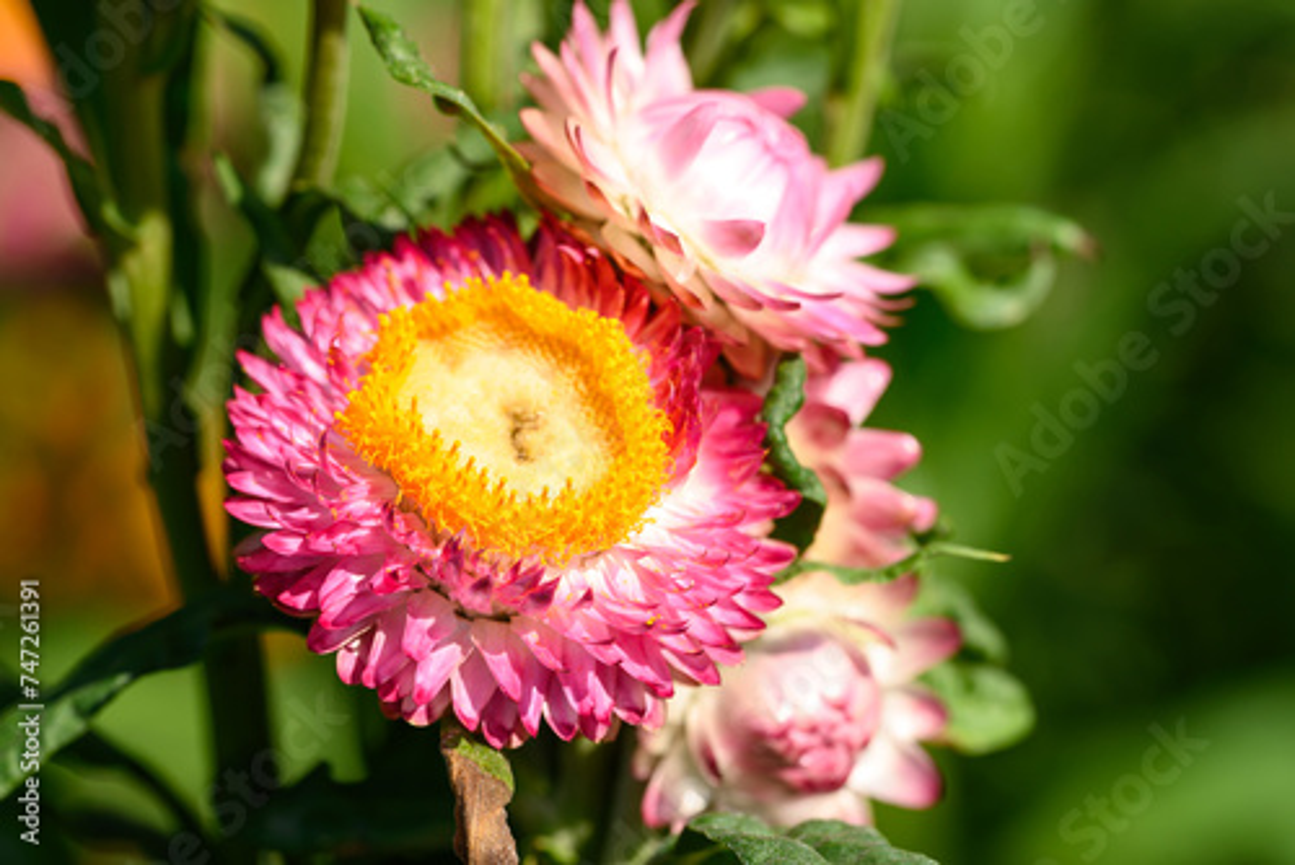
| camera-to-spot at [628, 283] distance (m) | 0.186 |
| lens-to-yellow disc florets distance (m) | 0.192 |
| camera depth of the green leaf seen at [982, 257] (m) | 0.242 |
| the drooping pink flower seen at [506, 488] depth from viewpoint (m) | 0.185 |
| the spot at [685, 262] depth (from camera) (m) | 0.180 |
